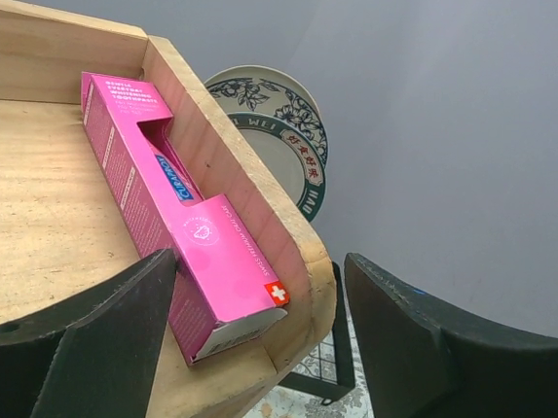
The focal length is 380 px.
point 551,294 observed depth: 66.8 cm
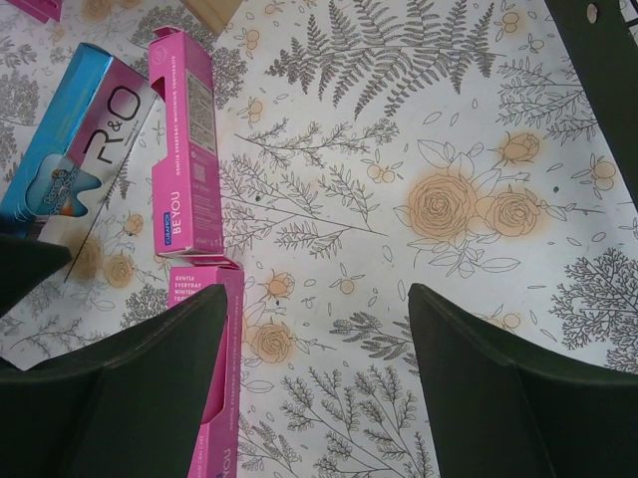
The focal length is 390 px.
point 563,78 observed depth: 22.6 cm
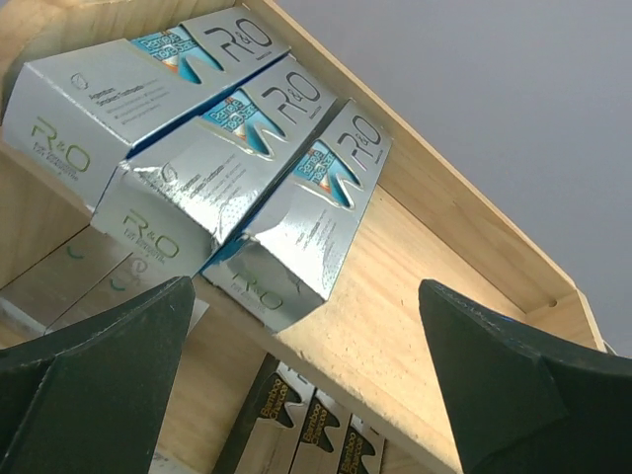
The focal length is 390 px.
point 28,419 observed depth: 6.4 cm
